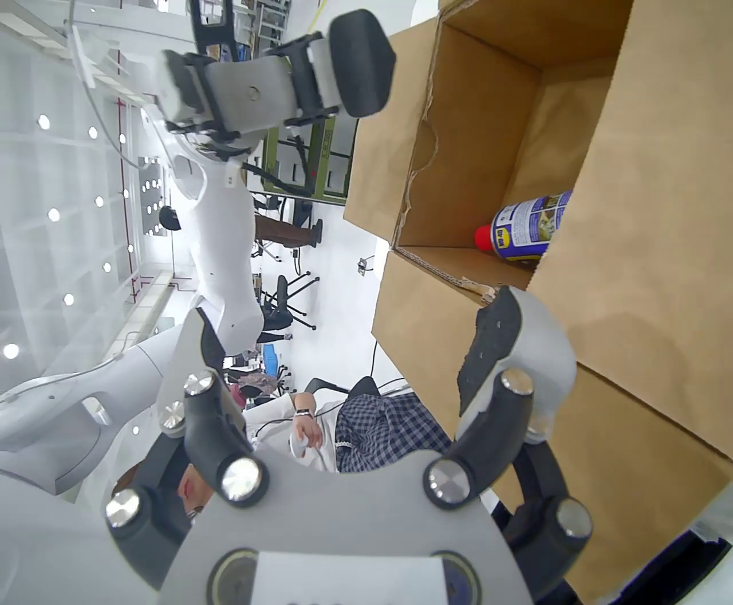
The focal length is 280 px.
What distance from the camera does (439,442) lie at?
618mm

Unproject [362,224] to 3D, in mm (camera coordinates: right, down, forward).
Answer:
(13, -97, 387)

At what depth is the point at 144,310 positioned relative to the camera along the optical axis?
5118mm

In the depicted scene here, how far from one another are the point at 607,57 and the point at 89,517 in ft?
2.142

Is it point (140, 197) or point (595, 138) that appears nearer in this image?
point (595, 138)

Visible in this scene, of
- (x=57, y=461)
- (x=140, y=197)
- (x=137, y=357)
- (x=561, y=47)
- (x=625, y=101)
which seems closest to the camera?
(x=625, y=101)

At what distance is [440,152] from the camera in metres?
0.302

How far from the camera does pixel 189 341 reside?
0.096m

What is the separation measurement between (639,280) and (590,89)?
0.264 metres

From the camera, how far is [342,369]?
2.441 metres

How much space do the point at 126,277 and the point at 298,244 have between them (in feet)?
14.654

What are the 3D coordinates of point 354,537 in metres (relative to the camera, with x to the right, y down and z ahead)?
(0.000, 0.046, 0.050)

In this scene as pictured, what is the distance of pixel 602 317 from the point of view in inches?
5.23

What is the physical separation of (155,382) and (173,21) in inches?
247.12

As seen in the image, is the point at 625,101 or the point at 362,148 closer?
the point at 625,101

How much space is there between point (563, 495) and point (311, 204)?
3.429 m

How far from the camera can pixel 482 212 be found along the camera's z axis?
35.4 cm

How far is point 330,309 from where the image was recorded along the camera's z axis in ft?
8.962

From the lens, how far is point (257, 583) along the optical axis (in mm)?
43

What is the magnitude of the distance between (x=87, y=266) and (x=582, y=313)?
6450 millimetres

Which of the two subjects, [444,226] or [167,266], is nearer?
[444,226]

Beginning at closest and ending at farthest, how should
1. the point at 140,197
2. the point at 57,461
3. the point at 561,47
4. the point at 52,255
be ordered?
the point at 561,47
the point at 57,461
the point at 52,255
the point at 140,197

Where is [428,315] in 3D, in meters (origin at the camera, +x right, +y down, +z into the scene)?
(0.073, 0.022, 0.267)
